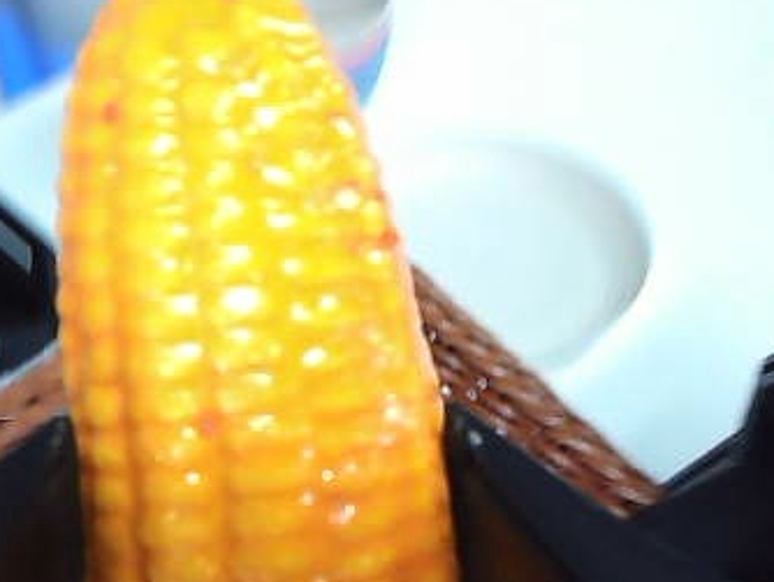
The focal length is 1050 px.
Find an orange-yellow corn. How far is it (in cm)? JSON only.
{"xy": [249, 369], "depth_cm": 11.0}
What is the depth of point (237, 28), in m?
0.118
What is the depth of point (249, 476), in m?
0.109
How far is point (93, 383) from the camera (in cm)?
11.5
